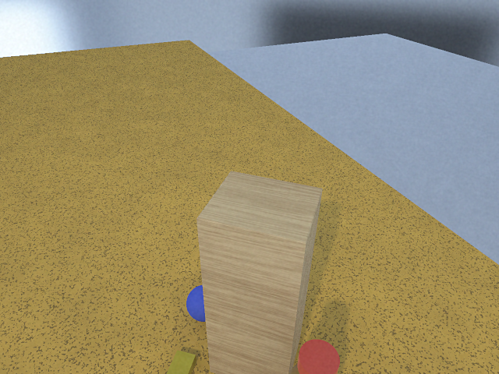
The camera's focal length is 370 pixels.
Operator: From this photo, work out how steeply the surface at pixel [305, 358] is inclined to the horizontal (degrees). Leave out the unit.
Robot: 0
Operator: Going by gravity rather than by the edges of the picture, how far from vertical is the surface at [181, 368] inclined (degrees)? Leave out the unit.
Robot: 90
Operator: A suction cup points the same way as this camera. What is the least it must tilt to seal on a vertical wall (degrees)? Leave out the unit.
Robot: 34
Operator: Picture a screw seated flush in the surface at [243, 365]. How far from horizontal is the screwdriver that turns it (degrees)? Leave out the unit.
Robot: 0
